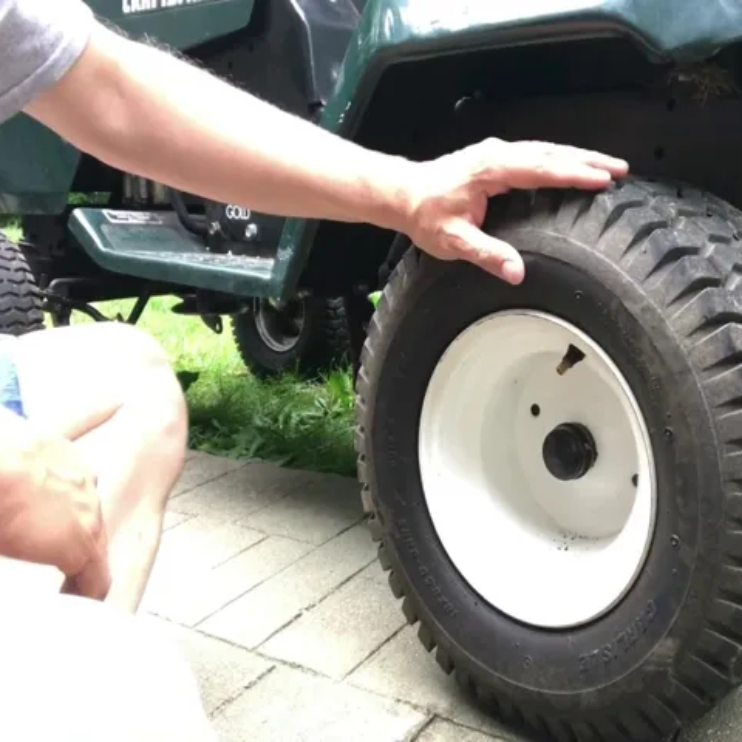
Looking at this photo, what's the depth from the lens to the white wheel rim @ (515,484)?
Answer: 1.52 m
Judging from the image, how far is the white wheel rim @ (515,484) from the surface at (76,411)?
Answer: 0.49 m
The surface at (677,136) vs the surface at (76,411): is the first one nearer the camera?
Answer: nope
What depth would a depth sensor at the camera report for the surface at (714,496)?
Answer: 1.24 m
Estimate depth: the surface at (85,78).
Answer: 1.15 m
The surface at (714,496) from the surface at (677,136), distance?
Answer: 0.39 m
